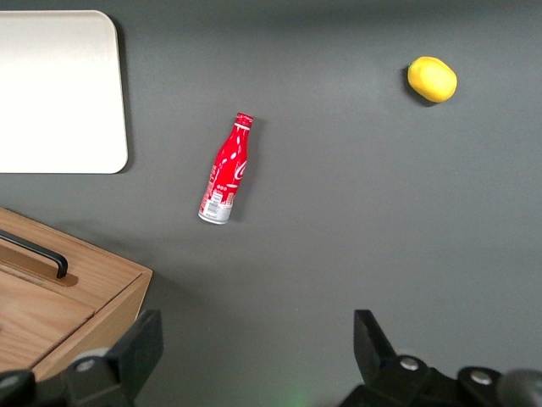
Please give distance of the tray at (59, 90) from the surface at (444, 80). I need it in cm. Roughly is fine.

62 cm

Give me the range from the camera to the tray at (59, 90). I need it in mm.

Its depth is about 550 mm.

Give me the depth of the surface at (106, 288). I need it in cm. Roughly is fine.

The depth is 49 cm.

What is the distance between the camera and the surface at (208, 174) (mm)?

The camera is 572 mm from the surface at (208, 174).

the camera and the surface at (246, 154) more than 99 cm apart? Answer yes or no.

No

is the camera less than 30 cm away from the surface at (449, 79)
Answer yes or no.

No

